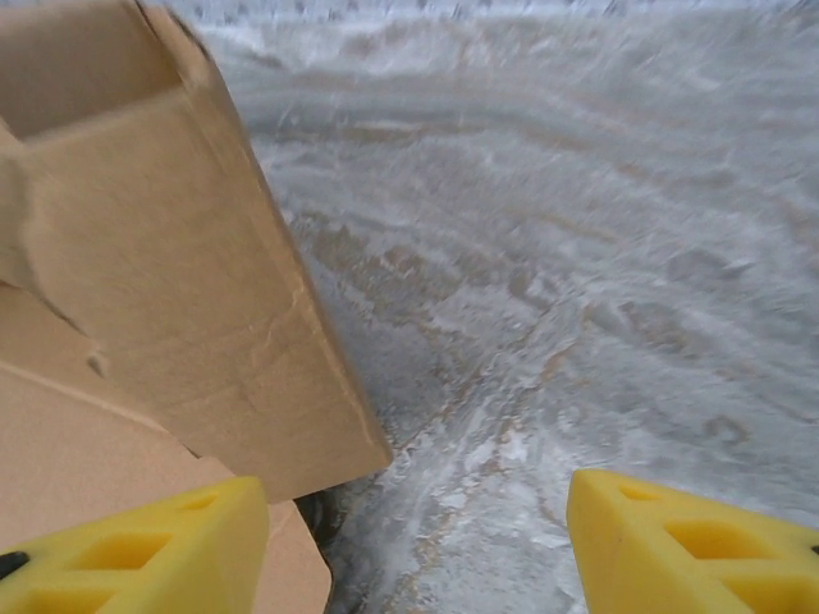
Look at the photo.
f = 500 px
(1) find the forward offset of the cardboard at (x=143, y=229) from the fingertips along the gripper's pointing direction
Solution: Still 2.8 cm.
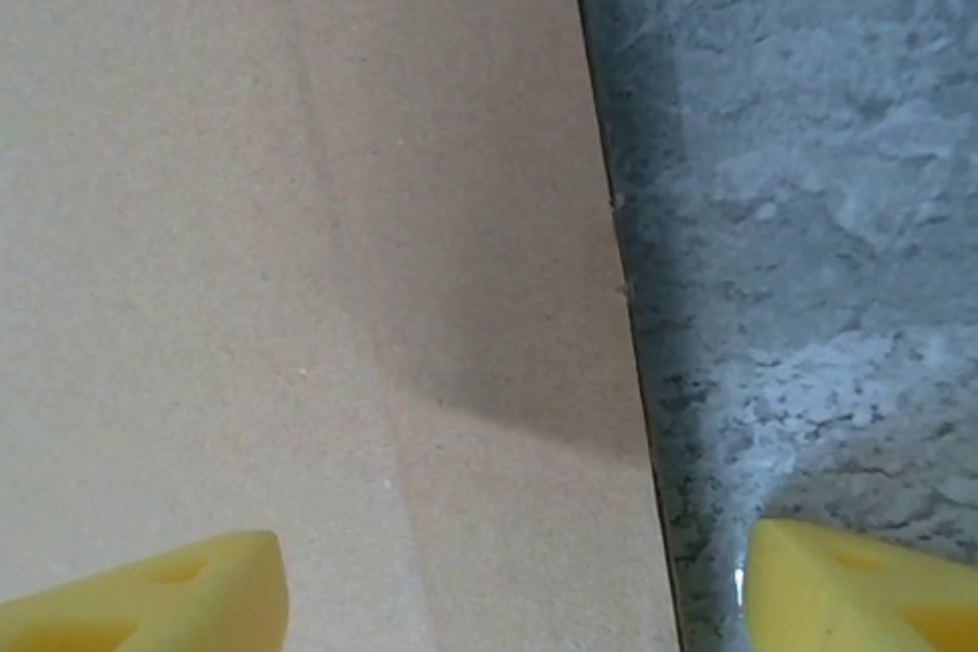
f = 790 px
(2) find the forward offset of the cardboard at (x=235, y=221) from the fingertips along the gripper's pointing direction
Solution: Still 4.9 cm.
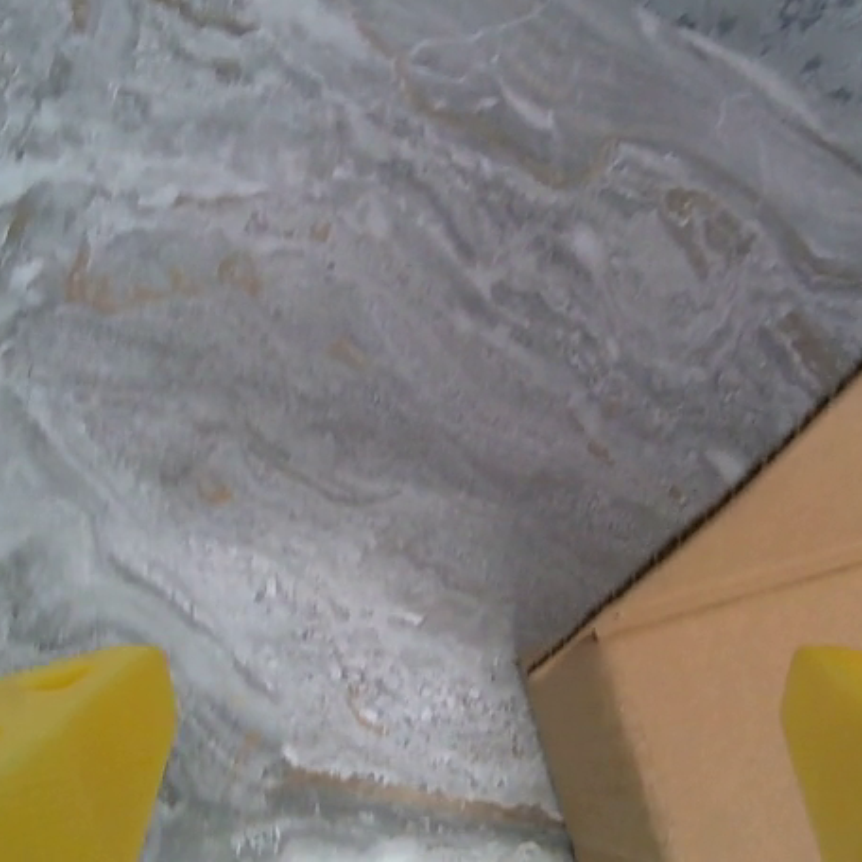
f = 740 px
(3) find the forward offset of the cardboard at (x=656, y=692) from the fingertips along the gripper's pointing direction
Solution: Still 11.0 cm.
